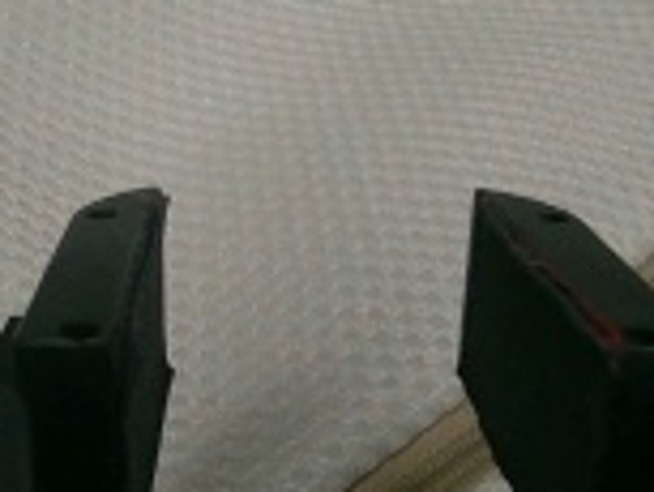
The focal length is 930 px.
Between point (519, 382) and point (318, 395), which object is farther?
point (318, 395)

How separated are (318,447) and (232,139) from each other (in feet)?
0.22

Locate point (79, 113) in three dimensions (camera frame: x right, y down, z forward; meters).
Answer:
(-0.047, -0.025, 0.171)

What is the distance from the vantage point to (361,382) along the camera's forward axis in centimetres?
14.0

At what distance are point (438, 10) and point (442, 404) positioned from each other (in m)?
0.10

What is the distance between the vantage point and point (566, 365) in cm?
8.2

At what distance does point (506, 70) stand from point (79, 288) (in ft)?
0.45

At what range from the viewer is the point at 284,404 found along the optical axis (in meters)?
0.14

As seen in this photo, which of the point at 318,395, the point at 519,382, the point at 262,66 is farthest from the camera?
the point at 262,66

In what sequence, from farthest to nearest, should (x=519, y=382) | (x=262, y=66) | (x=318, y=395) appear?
(x=262, y=66)
(x=318, y=395)
(x=519, y=382)

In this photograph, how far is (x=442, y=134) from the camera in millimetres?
183

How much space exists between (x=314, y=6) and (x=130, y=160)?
5.6 cm

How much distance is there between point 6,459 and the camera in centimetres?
6.3

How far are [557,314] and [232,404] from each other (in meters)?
0.07

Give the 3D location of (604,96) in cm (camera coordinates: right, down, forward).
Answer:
(5.6, -3.1, 19.6)

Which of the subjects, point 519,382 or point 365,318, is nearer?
point 519,382

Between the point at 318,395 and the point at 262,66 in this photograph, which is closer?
the point at 318,395

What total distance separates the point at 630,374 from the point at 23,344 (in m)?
0.05

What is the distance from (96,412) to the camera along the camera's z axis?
7.3cm

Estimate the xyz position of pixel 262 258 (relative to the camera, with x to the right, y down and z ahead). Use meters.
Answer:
(-0.012, 0.002, 0.161)

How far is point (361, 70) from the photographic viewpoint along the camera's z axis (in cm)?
18.9

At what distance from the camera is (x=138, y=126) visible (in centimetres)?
17.3

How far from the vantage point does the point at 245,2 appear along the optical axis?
193mm
